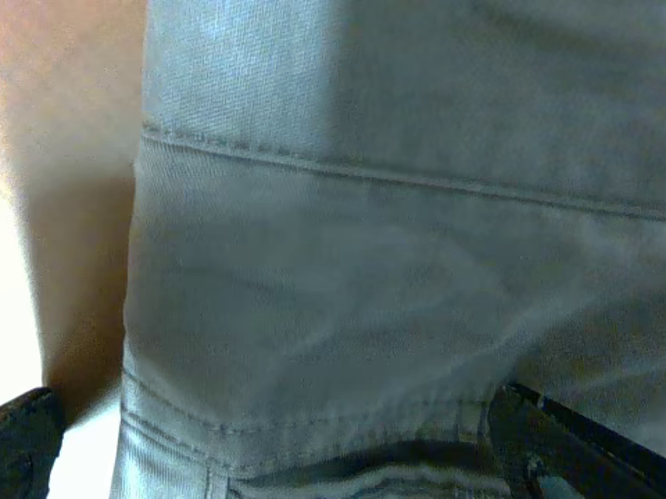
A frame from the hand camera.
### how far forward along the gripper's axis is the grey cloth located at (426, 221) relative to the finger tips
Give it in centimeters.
0.9 cm

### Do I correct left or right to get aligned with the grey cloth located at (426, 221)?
Right

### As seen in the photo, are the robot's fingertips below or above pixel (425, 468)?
Above

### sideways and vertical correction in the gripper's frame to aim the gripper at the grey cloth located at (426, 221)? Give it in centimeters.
Right 3.0 cm / up 3.9 cm

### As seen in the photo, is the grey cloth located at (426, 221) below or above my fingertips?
Above

